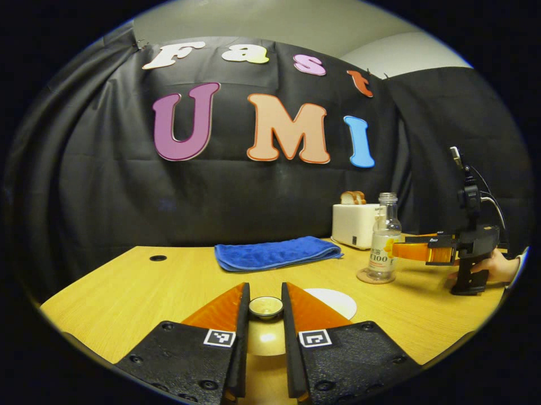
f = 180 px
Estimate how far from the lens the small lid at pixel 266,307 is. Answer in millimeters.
~105mm

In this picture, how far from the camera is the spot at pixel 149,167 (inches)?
~20.0in

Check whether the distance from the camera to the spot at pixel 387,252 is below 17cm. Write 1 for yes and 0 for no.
0

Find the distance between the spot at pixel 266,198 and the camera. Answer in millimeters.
~615mm

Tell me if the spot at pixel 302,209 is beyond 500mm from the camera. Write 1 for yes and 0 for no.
1

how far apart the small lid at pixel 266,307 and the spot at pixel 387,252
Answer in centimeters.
~27.3cm

